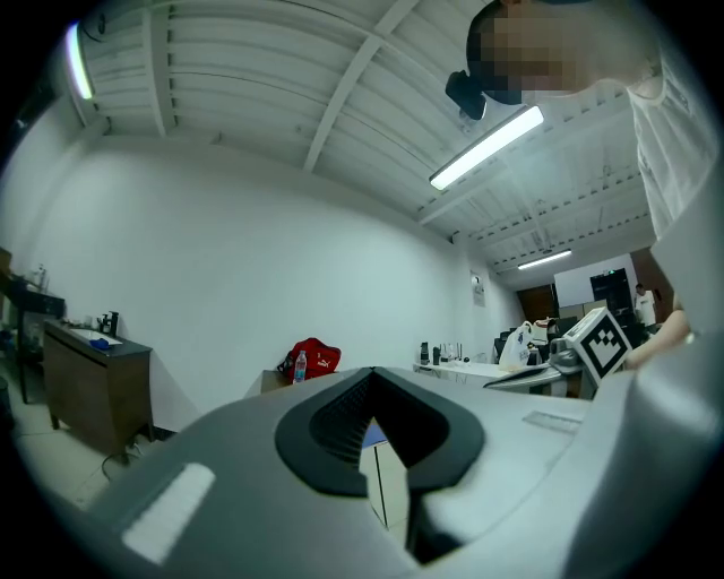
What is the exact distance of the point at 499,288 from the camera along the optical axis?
3848mm

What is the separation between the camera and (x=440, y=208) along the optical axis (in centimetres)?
204.3

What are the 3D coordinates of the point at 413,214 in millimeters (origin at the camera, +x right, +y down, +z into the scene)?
(728, -1112, 2395)

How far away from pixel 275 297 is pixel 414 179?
1.992 m

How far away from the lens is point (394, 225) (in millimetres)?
2096

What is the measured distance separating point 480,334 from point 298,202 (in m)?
3.082

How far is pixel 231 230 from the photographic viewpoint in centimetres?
111.3

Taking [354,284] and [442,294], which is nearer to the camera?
[354,284]

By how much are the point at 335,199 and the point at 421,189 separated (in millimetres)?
1128

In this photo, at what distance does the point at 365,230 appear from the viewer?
1.822m

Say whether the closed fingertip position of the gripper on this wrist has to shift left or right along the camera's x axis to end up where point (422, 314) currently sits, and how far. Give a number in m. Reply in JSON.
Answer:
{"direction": "right", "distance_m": 0.705}

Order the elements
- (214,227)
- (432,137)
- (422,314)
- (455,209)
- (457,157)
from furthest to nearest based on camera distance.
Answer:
(455,209)
(422,314)
(432,137)
(457,157)
(214,227)

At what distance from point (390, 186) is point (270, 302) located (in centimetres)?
189.8

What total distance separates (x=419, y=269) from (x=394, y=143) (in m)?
1.497

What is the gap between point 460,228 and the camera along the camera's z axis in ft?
8.848

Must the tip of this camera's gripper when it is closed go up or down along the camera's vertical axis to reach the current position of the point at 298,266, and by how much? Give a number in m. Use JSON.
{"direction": "up", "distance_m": 0.236}

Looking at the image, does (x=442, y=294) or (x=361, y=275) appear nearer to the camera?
(x=361, y=275)

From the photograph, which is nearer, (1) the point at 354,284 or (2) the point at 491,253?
(1) the point at 354,284

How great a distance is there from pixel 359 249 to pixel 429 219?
128.7 cm

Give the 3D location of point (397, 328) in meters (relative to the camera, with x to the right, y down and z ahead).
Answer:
(0.351, 0.434, 1.789)

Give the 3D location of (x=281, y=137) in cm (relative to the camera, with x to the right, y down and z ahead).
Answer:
(-83.5, -150.8, 127.0)

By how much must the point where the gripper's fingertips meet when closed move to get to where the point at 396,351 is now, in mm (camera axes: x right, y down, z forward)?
(324, 610, 1612)

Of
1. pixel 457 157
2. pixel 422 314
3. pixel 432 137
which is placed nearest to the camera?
pixel 457 157

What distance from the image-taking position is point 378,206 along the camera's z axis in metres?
2.017

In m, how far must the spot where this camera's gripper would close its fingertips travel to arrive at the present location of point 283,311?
1.295

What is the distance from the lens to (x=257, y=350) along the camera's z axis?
1.077 meters

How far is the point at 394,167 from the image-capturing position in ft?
5.533
